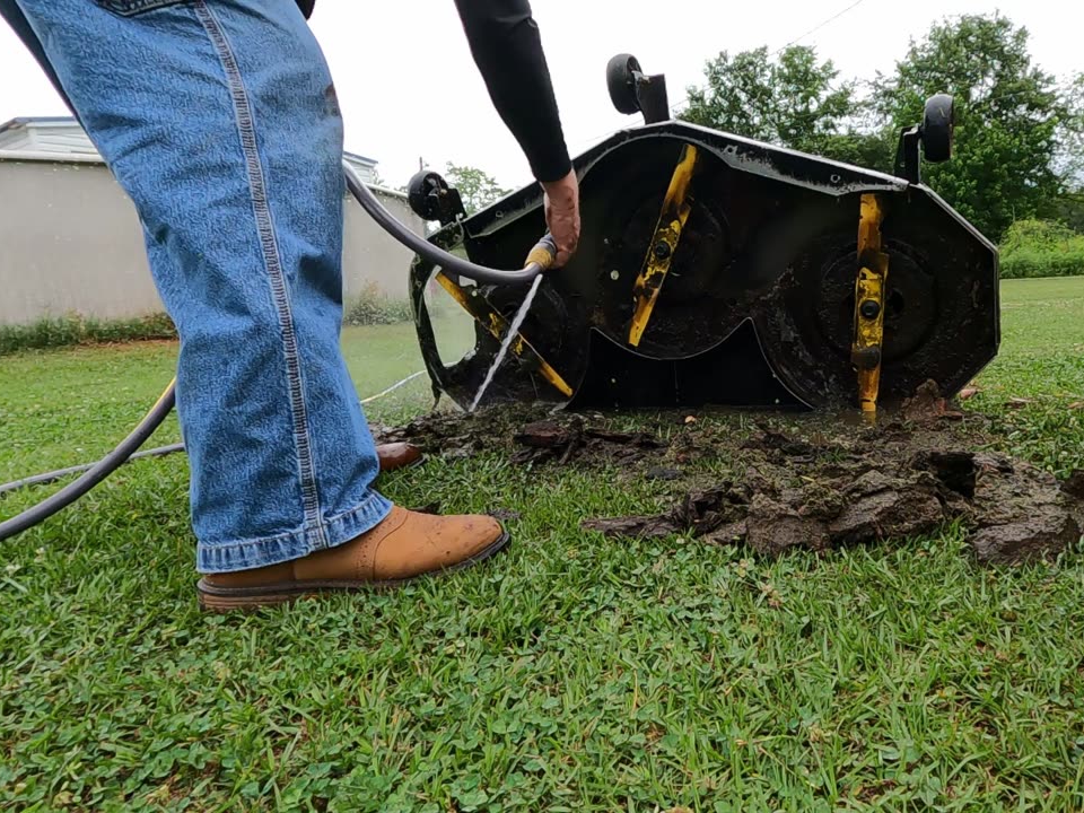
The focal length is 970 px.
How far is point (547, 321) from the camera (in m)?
1.871
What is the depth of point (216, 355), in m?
0.998
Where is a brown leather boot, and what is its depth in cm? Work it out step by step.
Location: (361, 561)
Edges: (200, 600), (504, 530)
Size in pixels = √((504 - 200)² + (600 - 530)²) = 312 px
Actual size ≈ 34.8 cm
Distance from the camera = focal length × actual size / size in pixels = 970 × 34.8 / 312 = 108.2 cm
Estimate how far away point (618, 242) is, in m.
1.823
